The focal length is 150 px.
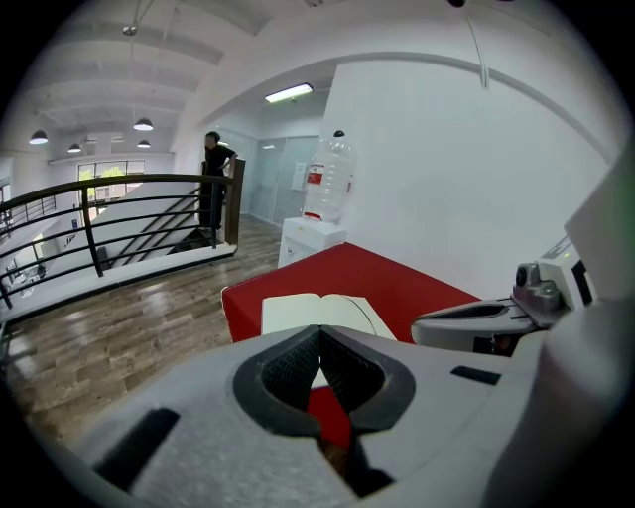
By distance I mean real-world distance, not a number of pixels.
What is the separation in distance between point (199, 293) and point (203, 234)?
1645 mm

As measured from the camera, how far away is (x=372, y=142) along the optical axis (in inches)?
29.73

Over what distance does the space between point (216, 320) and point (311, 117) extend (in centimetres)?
440.4

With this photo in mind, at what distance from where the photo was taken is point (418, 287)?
582mm

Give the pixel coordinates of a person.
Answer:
(215,158)

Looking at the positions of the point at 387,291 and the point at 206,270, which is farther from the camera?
the point at 206,270

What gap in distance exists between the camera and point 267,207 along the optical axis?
166.49 inches

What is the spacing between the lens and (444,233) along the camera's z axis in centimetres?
66.3

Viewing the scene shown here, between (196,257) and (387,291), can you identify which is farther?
(196,257)

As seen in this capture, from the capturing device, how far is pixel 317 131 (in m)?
2.98

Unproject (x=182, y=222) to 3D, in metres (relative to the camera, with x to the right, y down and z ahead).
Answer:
(-2.668, -0.597, 2.312)

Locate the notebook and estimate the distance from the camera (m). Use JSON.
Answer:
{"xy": [316, 314], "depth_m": 0.327}

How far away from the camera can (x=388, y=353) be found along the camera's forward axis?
0.199ft

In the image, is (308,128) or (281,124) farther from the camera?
(281,124)

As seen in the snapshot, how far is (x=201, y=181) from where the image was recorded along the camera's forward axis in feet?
4.40

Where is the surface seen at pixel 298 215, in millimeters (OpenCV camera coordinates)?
(-507, -950, 3716)

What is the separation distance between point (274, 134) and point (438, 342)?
16.911ft

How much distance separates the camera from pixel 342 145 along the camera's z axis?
0.67 metres

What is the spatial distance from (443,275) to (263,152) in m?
5.17
